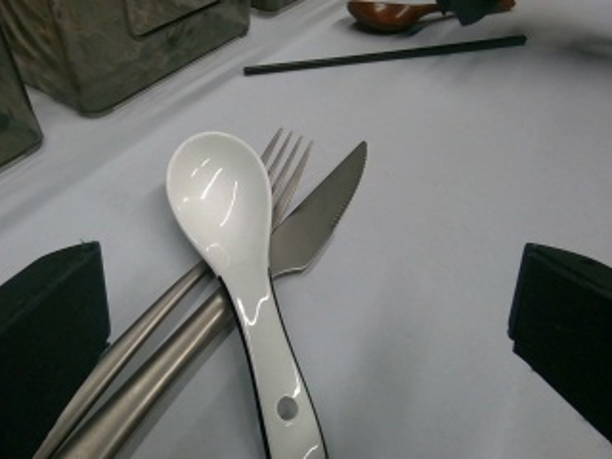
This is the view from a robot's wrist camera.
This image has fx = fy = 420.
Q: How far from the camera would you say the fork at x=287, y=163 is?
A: 211 mm
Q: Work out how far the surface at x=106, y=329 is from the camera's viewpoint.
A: 82 mm
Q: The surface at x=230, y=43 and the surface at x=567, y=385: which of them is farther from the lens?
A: the surface at x=230, y=43
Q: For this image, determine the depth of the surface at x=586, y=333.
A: 73 mm
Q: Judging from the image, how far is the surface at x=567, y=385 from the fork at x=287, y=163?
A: 158 mm
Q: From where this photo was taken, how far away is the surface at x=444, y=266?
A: 181 mm
